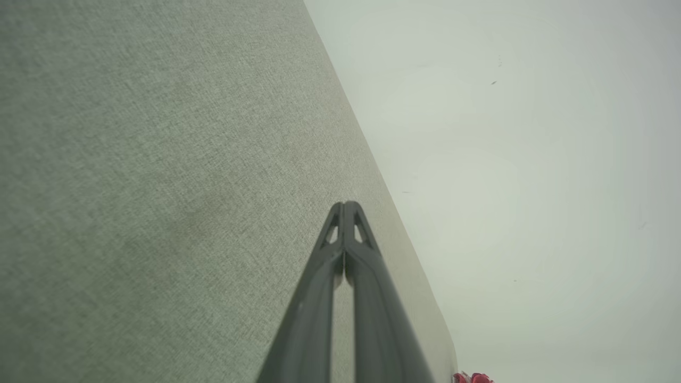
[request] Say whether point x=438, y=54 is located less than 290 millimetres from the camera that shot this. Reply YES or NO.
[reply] NO
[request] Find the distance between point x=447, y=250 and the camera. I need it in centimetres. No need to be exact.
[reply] 73 centimetres
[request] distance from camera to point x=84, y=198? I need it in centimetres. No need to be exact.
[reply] 11 centimetres
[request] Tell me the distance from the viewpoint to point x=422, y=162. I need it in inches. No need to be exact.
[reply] 24 inches
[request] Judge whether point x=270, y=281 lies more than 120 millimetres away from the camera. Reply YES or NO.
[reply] YES
